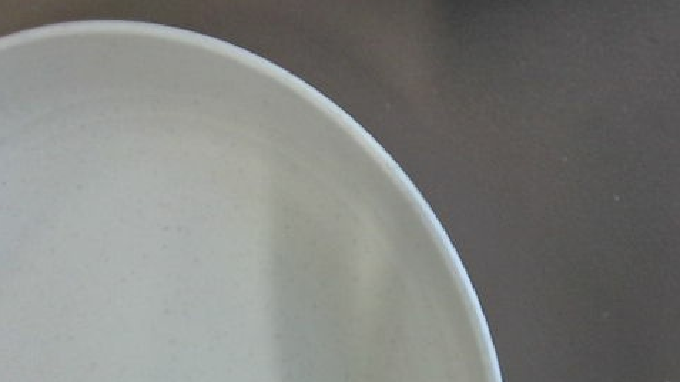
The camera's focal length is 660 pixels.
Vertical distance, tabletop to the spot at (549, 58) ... 0.0 centimetres.
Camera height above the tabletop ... 16.5 centimetres.
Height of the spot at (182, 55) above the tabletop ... 1.6 centimetres.
